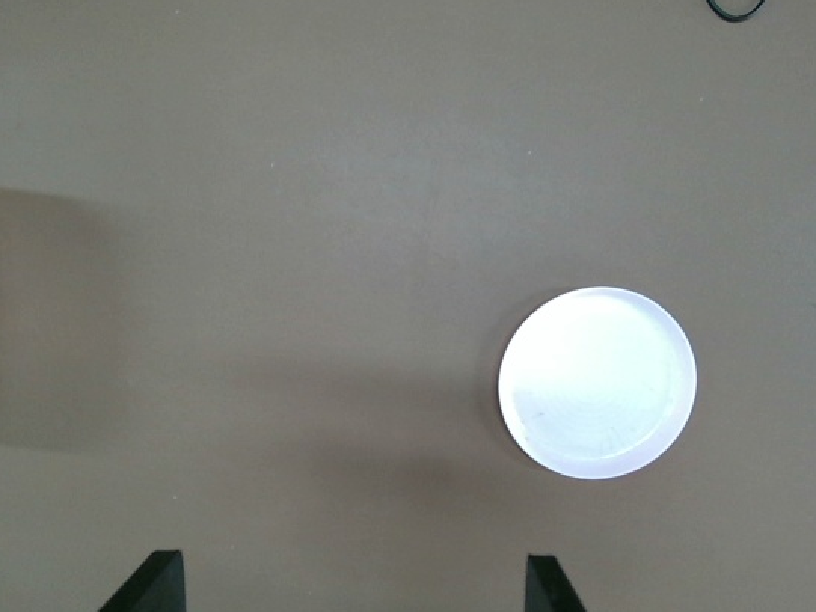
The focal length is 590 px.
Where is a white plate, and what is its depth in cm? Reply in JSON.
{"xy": [599, 383], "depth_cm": 56.4}
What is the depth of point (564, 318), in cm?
55.3
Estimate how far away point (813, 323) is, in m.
0.55
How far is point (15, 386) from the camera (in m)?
0.59
